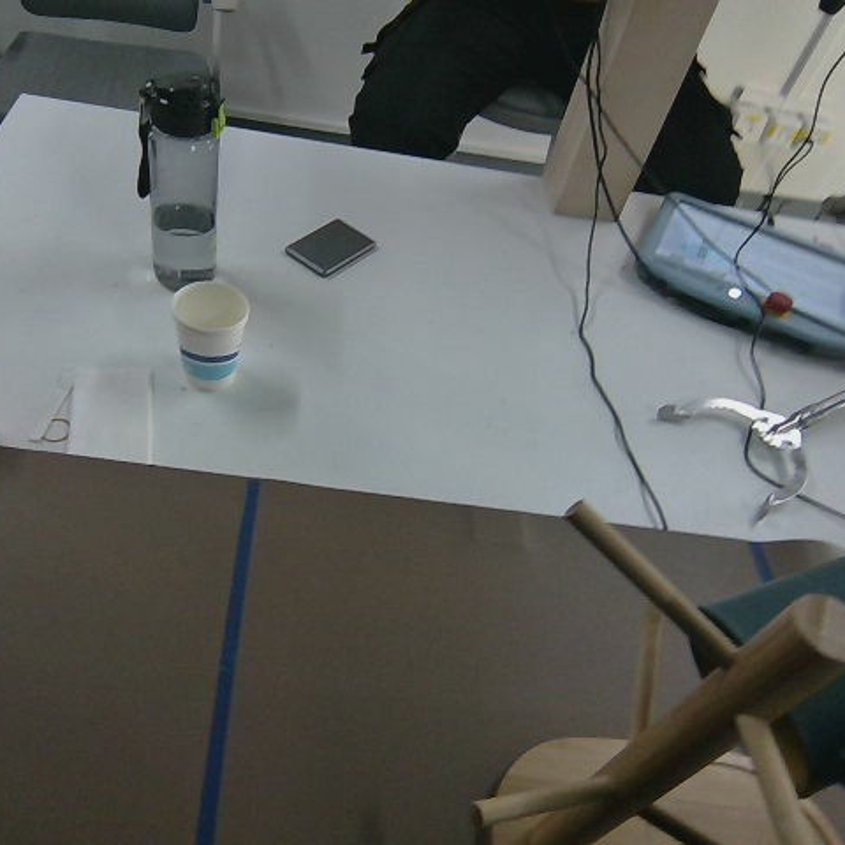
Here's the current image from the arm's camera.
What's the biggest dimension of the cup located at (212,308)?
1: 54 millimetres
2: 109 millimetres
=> 2
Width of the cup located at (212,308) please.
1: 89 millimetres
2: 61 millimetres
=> 2
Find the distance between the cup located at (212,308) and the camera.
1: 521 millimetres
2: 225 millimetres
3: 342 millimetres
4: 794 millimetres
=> 4
